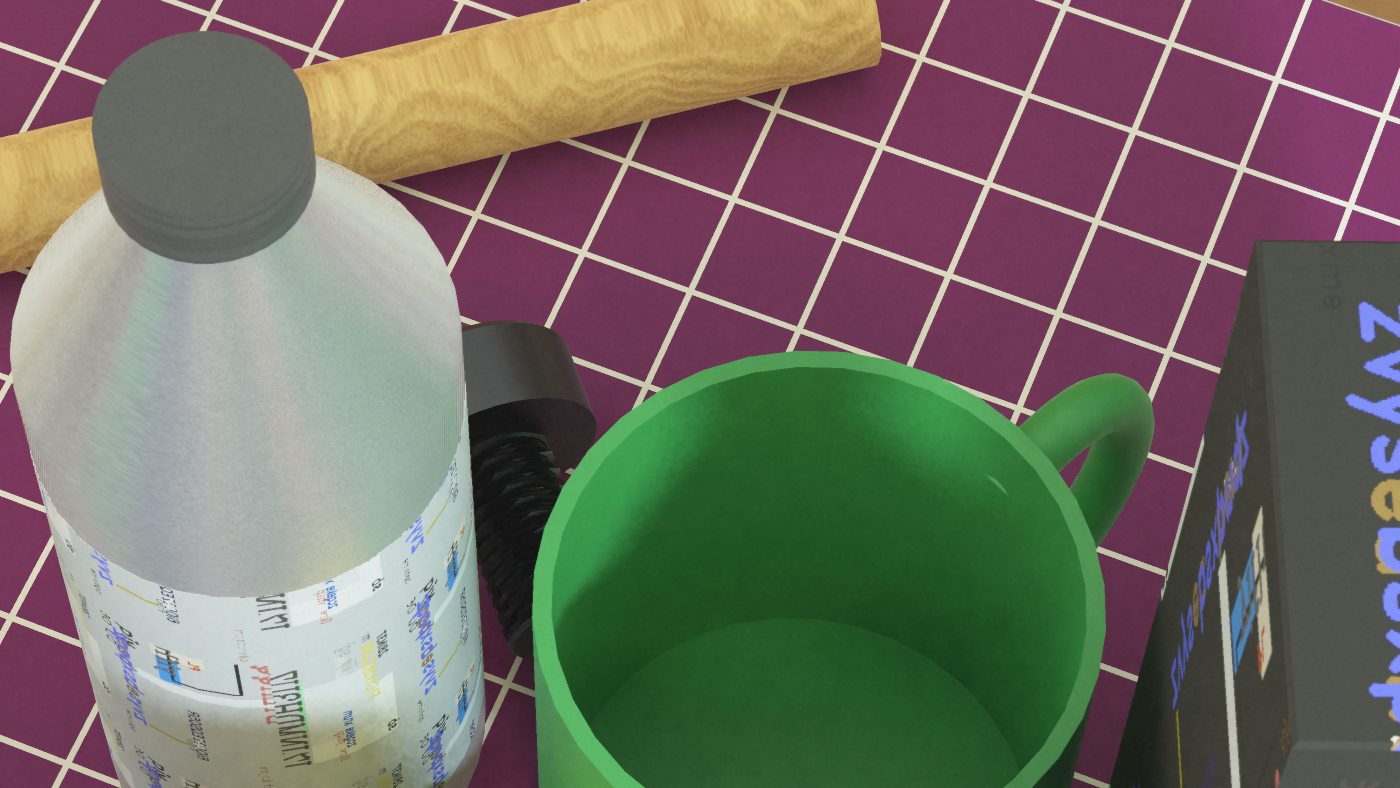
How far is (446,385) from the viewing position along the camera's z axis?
2.023ft

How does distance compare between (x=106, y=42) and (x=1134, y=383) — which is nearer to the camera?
(x=1134, y=383)

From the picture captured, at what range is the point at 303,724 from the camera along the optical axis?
666 millimetres

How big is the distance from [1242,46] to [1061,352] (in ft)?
0.261

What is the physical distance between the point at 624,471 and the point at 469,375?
0.072 m

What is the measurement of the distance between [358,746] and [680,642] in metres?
0.086

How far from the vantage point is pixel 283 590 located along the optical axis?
62.3 cm

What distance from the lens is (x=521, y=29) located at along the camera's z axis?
78.5 centimetres

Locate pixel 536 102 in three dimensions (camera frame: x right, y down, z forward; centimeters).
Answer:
(-3.1, -5.5, 78.2)

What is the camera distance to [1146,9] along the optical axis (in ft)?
2.690

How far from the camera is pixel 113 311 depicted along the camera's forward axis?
1.938 feet

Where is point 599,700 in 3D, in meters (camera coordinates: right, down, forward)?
(-0.018, 0.055, 0.736)

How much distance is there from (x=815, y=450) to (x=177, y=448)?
0.135 metres

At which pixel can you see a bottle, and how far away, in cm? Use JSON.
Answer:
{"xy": [254, 444], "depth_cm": 59.7}

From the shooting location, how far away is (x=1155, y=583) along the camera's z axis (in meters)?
0.759

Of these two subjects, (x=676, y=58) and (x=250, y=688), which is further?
(x=676, y=58)

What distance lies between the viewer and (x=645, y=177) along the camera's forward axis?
2.621ft

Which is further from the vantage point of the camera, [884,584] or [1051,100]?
[1051,100]
